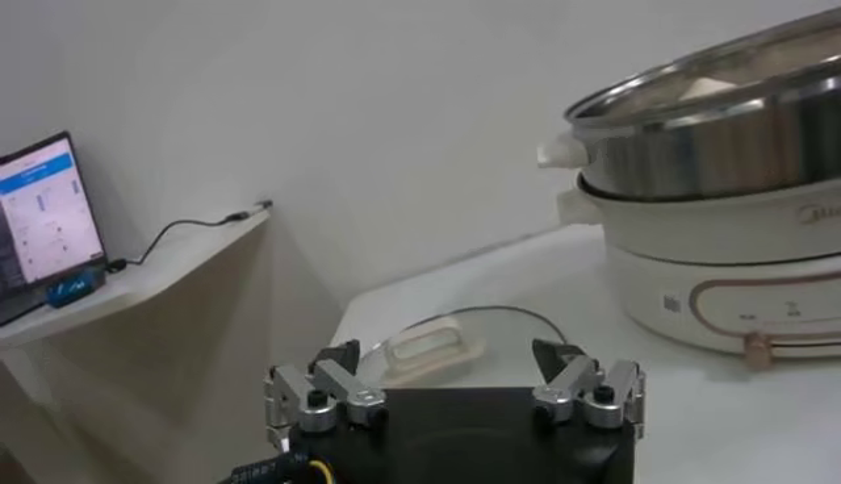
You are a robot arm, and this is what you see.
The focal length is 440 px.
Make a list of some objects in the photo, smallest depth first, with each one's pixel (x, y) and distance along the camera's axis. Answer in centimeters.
- stainless steel steamer pot: [754, 113], 26.7 cm
- white electric cooker: [711, 178], 29.6 cm
- white plastic handle: [564, 150], 39.9 cm
- white plastic handle: [573, 207], 43.2 cm
- white plastic handle: [430, 343], 45.8 cm
- blue electronic device: [86, 282], 54.5 cm
- black cable: [114, 266], 68.0 cm
- laptop: [49, 230], 75.2 cm

